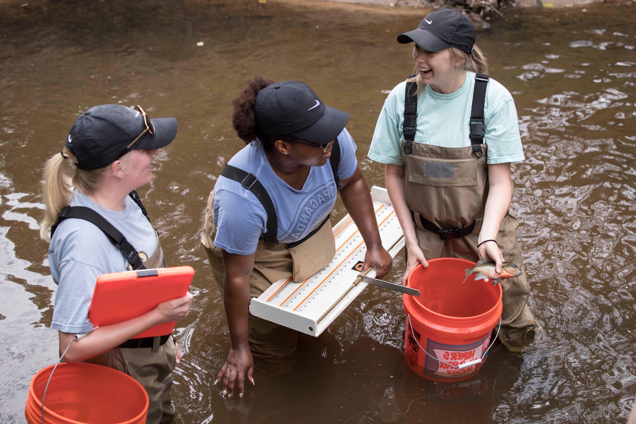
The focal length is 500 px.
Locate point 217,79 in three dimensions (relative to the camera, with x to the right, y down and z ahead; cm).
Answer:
(-149, -196, 730)

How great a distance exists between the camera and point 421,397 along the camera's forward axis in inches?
118

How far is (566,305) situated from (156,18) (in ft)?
31.6

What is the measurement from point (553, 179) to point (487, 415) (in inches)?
113

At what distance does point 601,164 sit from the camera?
5074mm

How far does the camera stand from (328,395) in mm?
3051

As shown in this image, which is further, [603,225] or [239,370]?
[603,225]

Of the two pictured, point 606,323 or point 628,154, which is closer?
point 606,323

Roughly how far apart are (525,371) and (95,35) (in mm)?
9334

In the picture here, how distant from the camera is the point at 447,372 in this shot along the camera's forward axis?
279 cm

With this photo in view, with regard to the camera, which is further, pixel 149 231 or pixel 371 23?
pixel 371 23

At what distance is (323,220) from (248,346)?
2.66ft

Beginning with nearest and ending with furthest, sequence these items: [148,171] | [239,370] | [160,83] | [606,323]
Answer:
[148,171], [239,370], [606,323], [160,83]

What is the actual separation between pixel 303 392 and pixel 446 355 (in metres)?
0.95

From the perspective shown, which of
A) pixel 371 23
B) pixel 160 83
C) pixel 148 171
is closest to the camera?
pixel 148 171

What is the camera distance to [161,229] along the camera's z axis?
177 inches

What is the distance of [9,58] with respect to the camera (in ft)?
27.2

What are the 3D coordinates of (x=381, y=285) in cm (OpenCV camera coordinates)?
(35, 40, 274)

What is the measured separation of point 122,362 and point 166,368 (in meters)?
0.26

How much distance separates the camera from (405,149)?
2680 mm

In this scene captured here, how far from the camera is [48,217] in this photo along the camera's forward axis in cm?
194

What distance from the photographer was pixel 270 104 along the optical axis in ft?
7.20

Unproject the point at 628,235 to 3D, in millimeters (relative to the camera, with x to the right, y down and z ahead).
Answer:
(2619, 196, 4184)
